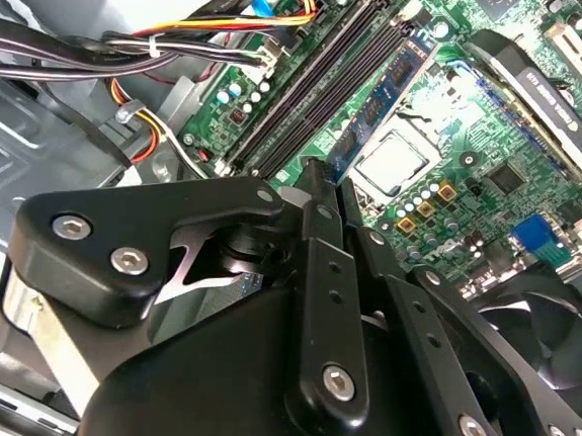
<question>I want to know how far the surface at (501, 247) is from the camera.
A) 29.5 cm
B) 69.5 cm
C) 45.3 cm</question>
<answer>A) 29.5 cm</answer>
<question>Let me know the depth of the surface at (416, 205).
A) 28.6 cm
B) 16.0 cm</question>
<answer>A) 28.6 cm</answer>
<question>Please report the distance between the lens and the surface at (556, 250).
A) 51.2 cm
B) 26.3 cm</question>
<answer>B) 26.3 cm</answer>
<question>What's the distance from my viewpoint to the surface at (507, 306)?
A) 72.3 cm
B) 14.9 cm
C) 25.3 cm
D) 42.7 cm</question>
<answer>C) 25.3 cm</answer>
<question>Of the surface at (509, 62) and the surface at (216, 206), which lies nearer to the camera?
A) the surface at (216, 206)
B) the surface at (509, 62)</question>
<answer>A) the surface at (216, 206)</answer>
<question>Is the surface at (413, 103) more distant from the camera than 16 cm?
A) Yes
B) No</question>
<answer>A) Yes</answer>
